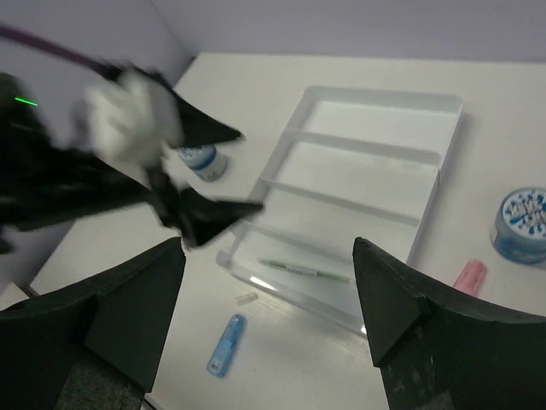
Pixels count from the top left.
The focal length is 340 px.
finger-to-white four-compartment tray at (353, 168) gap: 16.2 inches
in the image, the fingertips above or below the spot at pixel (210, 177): below
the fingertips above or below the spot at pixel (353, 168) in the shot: below
